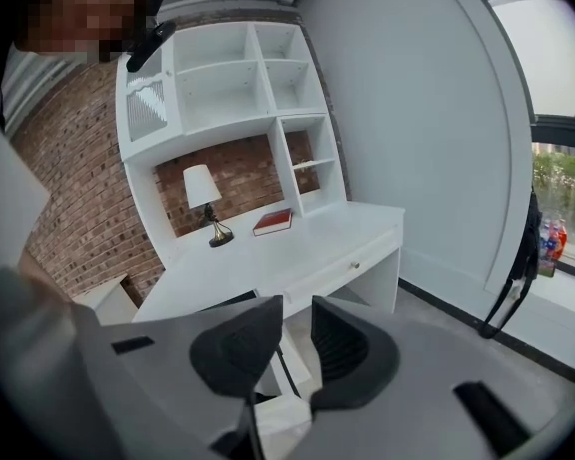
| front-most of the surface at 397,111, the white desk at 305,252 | white desk at 305,252 |
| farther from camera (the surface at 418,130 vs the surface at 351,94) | surface at 351,94 |
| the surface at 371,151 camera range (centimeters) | 81 |
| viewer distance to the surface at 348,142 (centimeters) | 94 |
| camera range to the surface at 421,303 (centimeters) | 79 |
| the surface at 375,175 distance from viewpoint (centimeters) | 86 |
